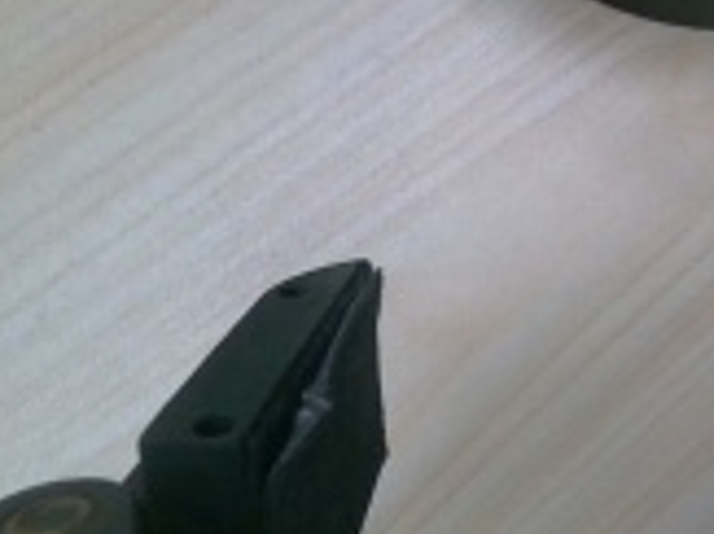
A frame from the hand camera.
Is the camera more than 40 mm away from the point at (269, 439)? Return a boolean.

true

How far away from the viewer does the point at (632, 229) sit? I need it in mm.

about 183 mm

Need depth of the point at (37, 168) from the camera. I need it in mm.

about 192 mm

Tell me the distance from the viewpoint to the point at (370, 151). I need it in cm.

about 18.8 cm

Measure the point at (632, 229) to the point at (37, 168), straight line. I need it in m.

about 0.113 m

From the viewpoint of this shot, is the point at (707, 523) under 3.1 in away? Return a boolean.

false

